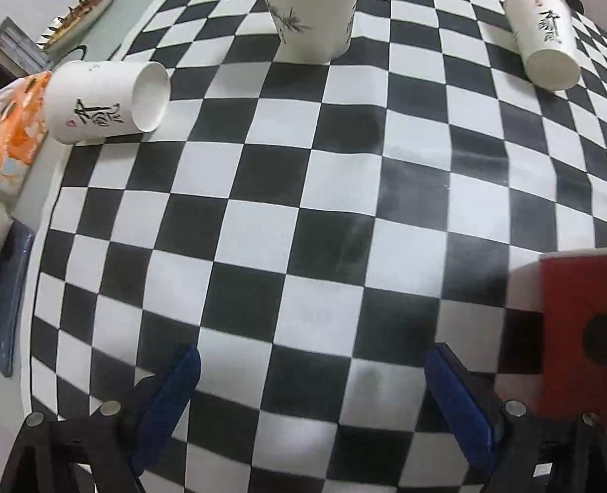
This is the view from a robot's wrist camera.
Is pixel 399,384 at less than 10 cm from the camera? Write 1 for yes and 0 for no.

0

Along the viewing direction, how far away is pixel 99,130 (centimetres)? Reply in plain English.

Seen from the camera, pixel 99,130 lies at a depth of 17.6 cm.

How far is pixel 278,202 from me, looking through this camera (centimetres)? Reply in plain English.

The range from the camera to pixel 278,202 is 17.6 cm.

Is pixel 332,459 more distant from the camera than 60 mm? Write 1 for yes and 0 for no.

1

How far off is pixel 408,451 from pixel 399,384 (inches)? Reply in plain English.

A straight line from pixel 399,384 to pixel 408,451 would be 1.7 in long.

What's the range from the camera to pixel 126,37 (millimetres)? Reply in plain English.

The depth of pixel 126,37 is 244 mm.

